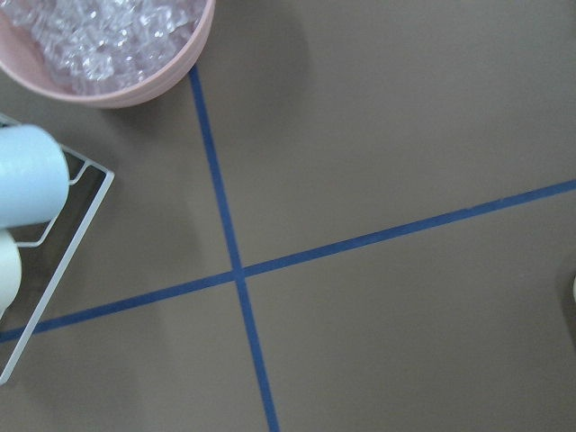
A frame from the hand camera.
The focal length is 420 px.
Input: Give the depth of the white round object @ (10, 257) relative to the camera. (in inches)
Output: About 12.3 inches
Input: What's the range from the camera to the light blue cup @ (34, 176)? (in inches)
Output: About 11.9 inches
